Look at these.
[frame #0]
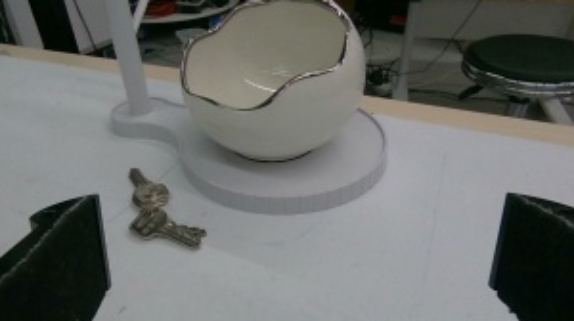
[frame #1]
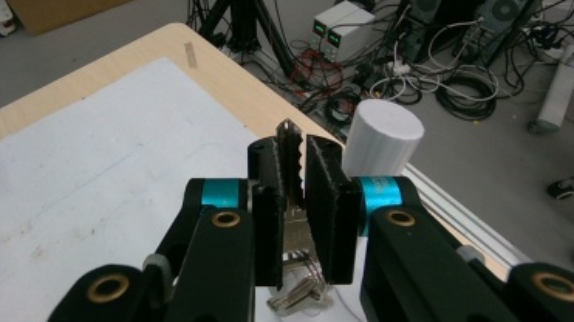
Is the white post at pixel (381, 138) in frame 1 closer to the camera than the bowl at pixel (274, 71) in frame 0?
yes
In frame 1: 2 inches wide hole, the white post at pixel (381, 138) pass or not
yes
